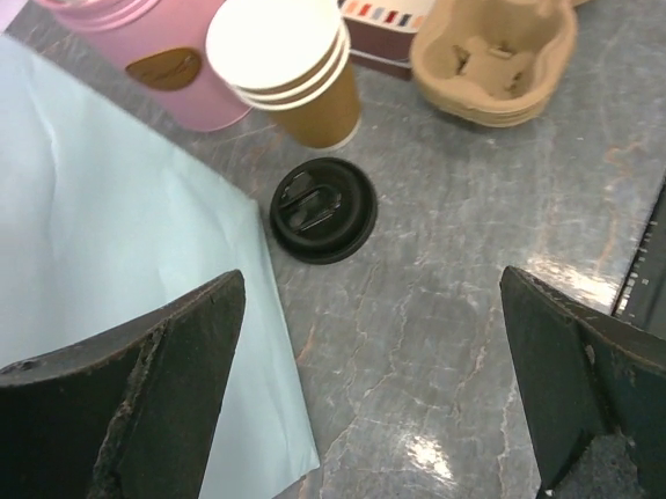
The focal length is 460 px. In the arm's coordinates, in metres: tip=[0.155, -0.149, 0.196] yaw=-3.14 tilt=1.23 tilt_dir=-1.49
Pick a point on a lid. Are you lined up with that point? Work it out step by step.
Lid: pixel (324, 211)
Where the gripper would land if lowered straight down: (436, 336)
Offset right in the image ≈ -0.079 m
Offset up in the image ≈ 0.095 m
Image right, in the arm's axes = (cos(yaw), sin(yaw)) = (cos(-3.14), sin(-3.14)) = (-1.000, -0.002)
Image up, in the arm's axes = (-sin(yaw), cos(yaw)) = (0.002, -1.000)
Move = offset right × image right + offset up × image up = -0.079 × (-1.000, -0.002) + 0.095 × (0.002, -1.000) = (0.079, -0.095) m
Goal = tip + move = (0.155, -0.149) + (0.079, -0.095) = (0.234, -0.244) m
Length of the move = √(0.079² + (-0.095)²) = 0.124 m
Lined up (within 0.02 m)? 0.124 ≥ 0.02, so no
